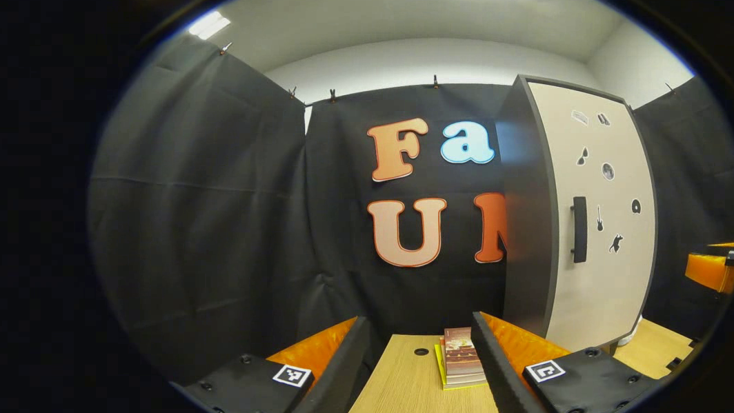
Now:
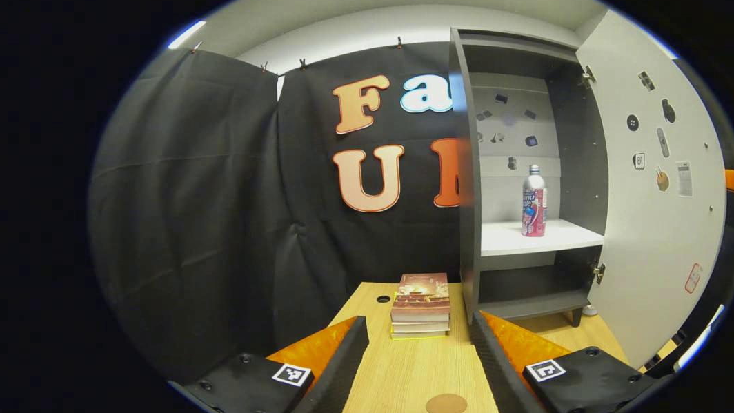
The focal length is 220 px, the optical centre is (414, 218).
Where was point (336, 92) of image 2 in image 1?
[371, 132]
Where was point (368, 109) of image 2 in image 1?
[407, 156]
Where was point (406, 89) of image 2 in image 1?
[446, 136]
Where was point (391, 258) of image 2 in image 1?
[429, 315]
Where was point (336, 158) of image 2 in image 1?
[371, 207]
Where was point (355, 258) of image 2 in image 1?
[387, 312]
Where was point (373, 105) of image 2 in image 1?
[412, 152]
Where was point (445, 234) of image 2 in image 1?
[487, 292]
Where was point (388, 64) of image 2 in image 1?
[425, 106]
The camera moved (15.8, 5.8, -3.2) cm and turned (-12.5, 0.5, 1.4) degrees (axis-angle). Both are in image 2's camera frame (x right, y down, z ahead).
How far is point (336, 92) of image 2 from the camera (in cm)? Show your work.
In image 1: (371, 132)
Lens distortion: too large to triangulate
Estimated depth ≈ 85.9 cm
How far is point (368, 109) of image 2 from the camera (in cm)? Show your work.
In image 1: (407, 156)
Lens distortion: too large to triangulate
Estimated depth ≈ 87.2 cm
